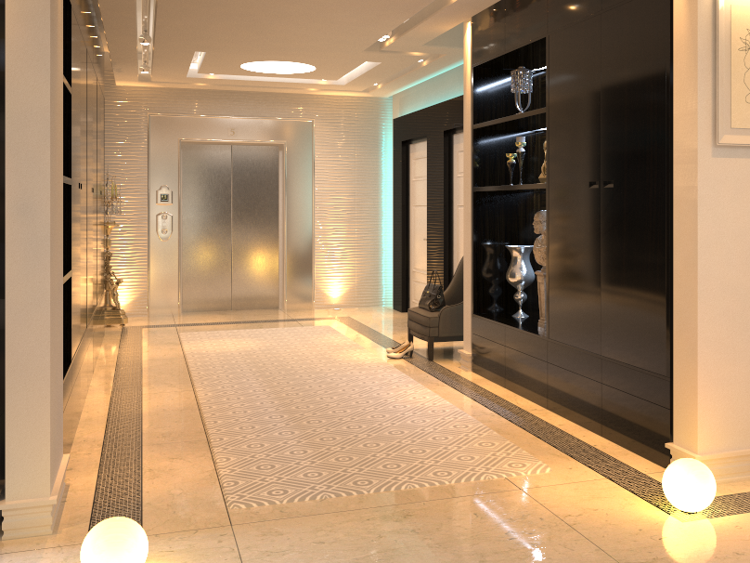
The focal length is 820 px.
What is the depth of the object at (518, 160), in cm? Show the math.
Edge pixels: (516, 136), (512, 185)
Actual span ≈ 35.4 cm
Span in pixels = sqrt((516 - 512)^2 + (185 - 136)^2) = 49 px
Distance from the camera = focal length * actual span / span in pixels = 820 * 35.4 / 49 = 592.4 cm
